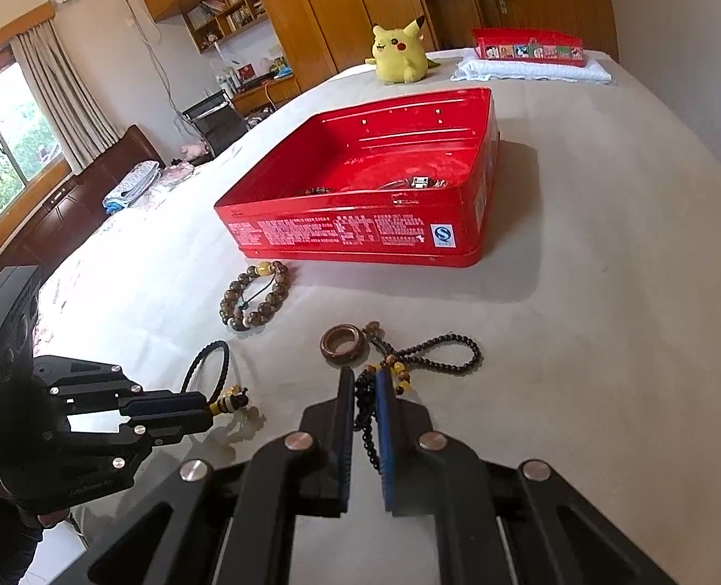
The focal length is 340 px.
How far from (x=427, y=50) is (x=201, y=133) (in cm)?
178.9

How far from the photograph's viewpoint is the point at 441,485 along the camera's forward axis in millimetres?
65

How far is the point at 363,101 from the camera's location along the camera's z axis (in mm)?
640

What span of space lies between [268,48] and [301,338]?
341.5 centimetres

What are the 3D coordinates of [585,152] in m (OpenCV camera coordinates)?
(0.248, -0.156, 0.289)

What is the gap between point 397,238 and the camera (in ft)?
0.79

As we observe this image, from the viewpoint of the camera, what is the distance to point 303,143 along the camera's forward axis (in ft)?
1.35

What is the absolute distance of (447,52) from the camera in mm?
892

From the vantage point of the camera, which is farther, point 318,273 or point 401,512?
point 318,273

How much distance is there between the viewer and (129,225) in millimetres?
1723

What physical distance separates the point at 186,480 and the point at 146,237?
0.60 meters

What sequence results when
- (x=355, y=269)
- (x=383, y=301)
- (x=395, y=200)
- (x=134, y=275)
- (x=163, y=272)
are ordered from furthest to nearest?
(x=134, y=275)
(x=163, y=272)
(x=355, y=269)
(x=383, y=301)
(x=395, y=200)

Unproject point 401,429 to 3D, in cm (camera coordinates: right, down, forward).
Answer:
(1.1, 3.6, 8.4)

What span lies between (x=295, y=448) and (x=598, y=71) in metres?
0.79

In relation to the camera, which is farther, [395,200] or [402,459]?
[395,200]

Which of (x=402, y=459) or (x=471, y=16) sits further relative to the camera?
(x=471, y=16)

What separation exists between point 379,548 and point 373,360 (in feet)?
0.37

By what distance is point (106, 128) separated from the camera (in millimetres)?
1851

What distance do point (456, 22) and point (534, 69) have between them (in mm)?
1827

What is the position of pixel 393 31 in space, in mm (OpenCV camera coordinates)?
(72, -589, 589)

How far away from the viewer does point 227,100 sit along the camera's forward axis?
1991 millimetres

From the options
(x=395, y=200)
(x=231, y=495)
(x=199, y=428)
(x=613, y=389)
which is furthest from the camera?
(x=395, y=200)

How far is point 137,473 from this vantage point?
19.3cm
